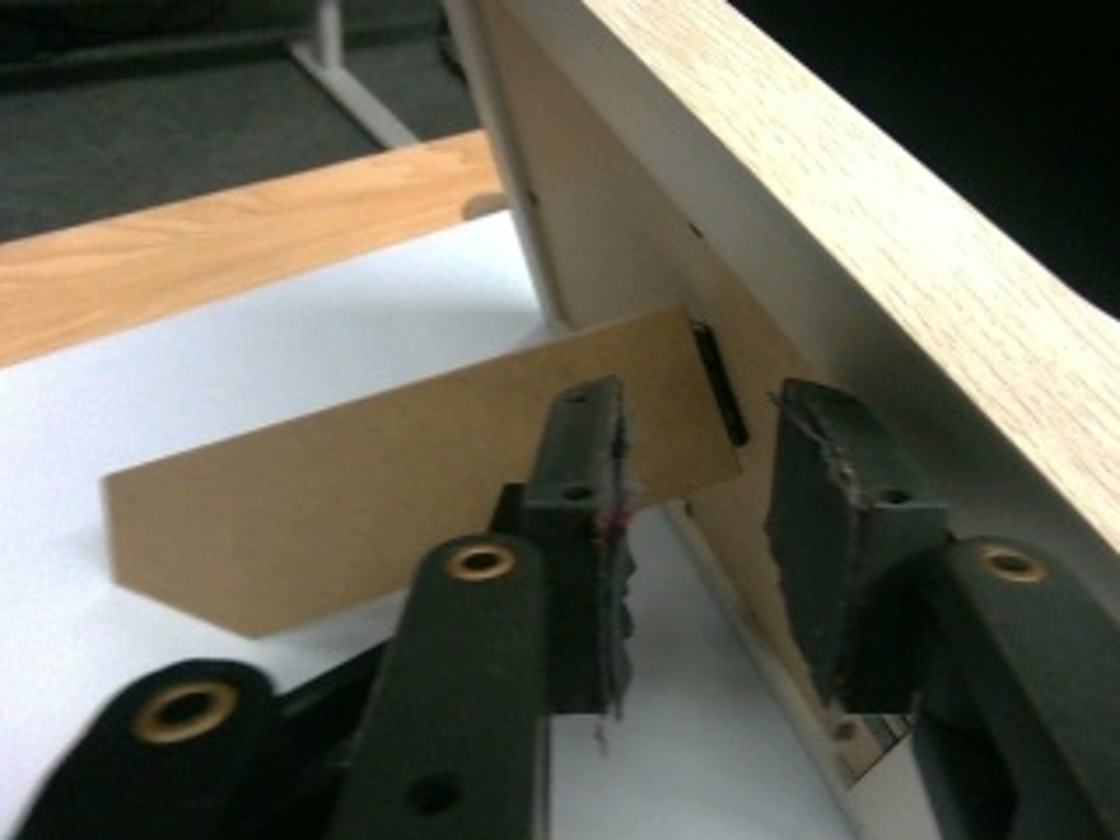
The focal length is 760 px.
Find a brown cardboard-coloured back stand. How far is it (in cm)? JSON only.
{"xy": [278, 523], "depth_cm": 20.6}
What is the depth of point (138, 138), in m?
1.413
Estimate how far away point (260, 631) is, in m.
0.220
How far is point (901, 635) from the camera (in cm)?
8.0
